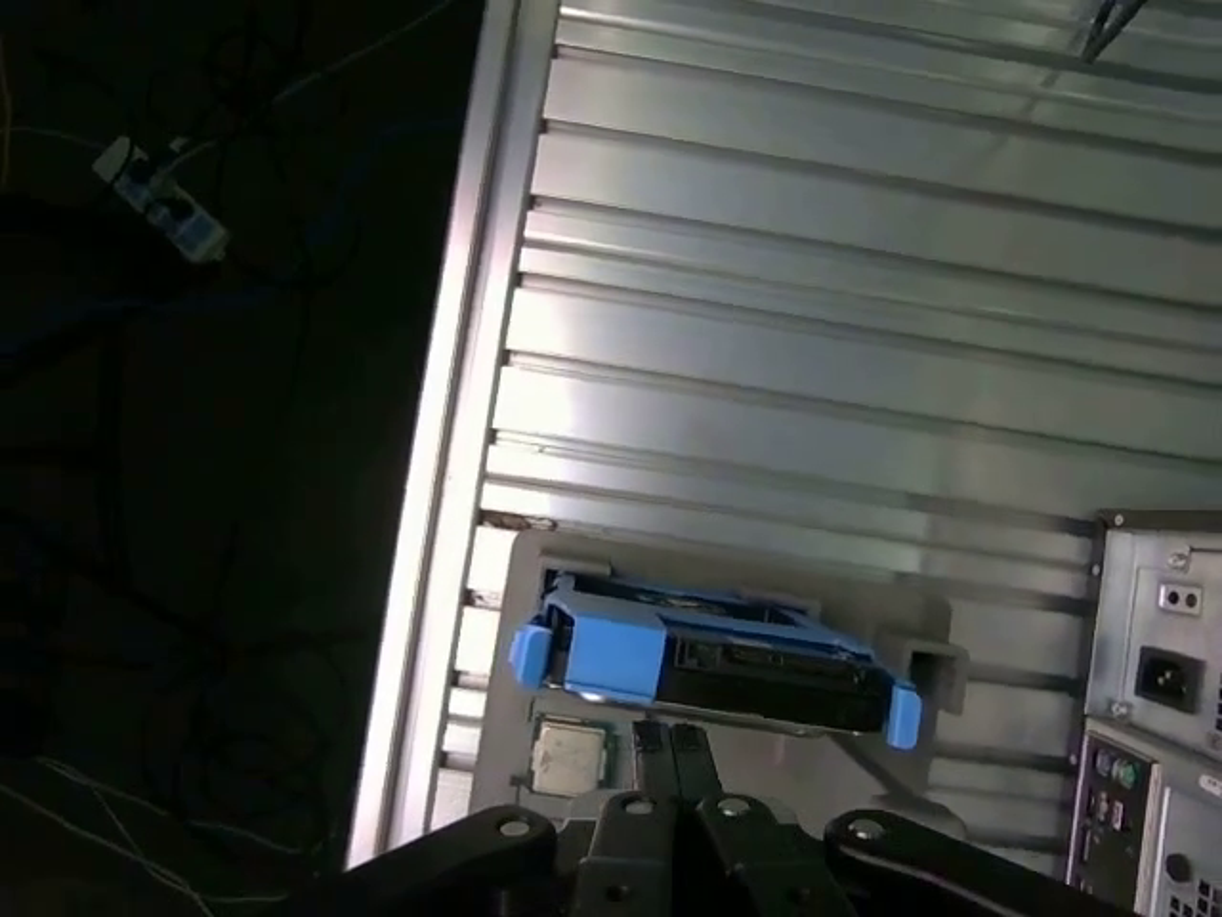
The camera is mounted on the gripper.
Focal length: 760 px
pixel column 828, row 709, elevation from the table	15.5cm
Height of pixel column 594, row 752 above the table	2.0cm
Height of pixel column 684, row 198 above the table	0.0cm
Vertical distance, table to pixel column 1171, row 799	6.6cm
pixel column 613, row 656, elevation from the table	16.0cm
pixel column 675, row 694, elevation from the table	15.6cm
